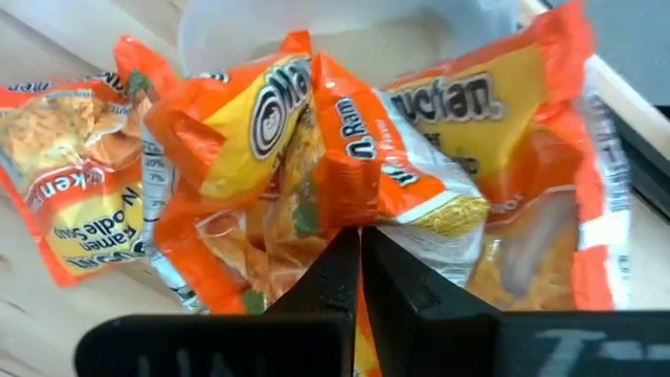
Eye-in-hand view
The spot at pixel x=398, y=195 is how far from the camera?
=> Somewhere near 95 mm.
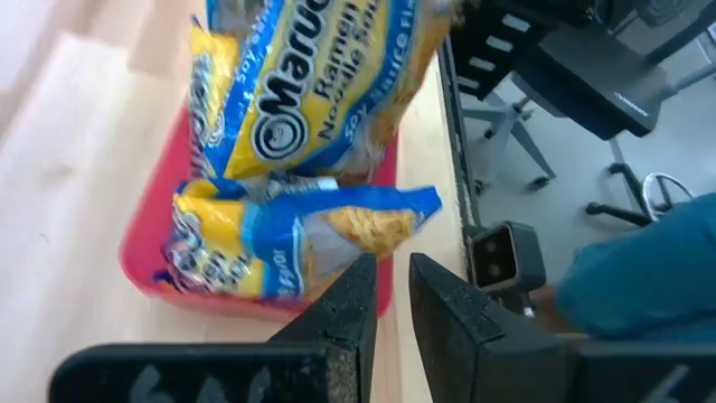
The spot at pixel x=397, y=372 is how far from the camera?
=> Somewhere near 238 mm.
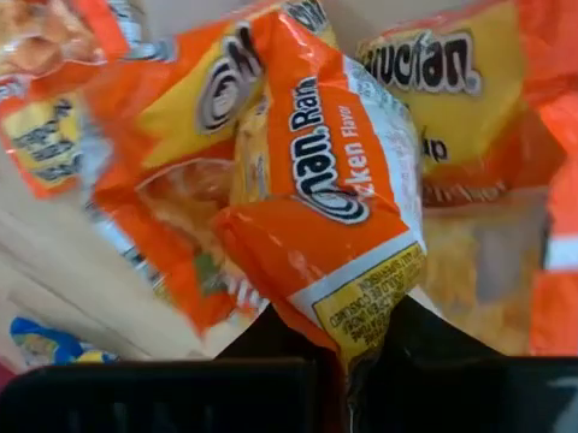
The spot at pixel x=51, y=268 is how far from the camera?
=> Somewhere near 316 mm.
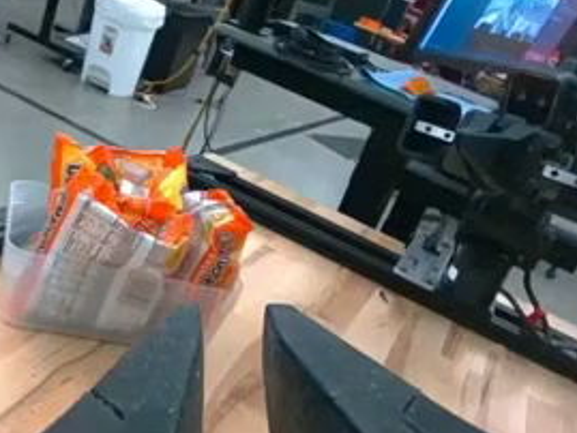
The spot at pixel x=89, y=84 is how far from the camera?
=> Somewhere near 4264 mm.
